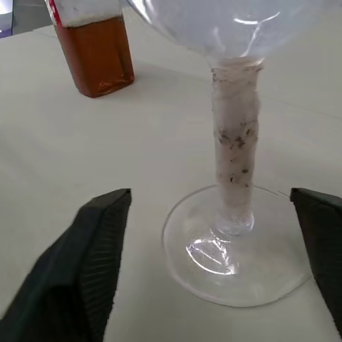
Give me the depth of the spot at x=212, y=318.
Approx. 9.9 cm

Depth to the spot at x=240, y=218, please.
Approx. 11.9 cm

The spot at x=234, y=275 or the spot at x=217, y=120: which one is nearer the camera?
The spot at x=217, y=120

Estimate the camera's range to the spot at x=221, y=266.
Approx. 11.7 cm

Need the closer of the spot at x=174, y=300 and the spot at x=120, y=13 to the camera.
The spot at x=174, y=300

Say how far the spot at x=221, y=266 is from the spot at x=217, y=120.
Approx. 6.4 cm

